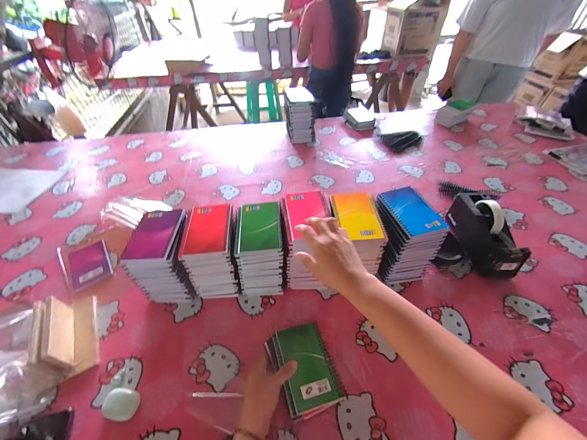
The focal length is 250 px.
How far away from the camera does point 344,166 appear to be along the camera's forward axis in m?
0.904

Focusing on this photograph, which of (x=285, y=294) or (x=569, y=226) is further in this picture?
(x=569, y=226)

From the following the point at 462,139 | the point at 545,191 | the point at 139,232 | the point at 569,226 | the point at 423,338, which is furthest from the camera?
the point at 462,139

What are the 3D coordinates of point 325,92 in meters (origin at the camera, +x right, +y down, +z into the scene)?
(0.226, -0.889, 1.748)

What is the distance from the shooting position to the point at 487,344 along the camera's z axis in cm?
48.1

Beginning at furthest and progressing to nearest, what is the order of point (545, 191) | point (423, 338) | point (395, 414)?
point (545, 191), point (395, 414), point (423, 338)

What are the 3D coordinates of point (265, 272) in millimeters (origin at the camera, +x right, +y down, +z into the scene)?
(-56, 106, 511)

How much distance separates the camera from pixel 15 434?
39.7 centimetres

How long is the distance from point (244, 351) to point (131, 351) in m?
0.219

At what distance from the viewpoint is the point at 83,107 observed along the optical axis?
1.607 meters

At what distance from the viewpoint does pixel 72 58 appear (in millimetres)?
1258

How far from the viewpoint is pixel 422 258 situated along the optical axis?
1.726ft

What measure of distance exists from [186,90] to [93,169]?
57.69 inches

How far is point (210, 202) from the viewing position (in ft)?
2.510

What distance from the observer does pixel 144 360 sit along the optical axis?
1.547ft

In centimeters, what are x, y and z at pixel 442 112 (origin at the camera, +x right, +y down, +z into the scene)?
(65.7, -47.3, 110.6)

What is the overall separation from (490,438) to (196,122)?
2476 mm

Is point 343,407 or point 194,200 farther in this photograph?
point 194,200

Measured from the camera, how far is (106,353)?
482mm

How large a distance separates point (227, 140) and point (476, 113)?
1.151 meters

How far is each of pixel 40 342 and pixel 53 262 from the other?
11.77 inches

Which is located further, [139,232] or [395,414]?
[139,232]

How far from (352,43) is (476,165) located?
1147 millimetres
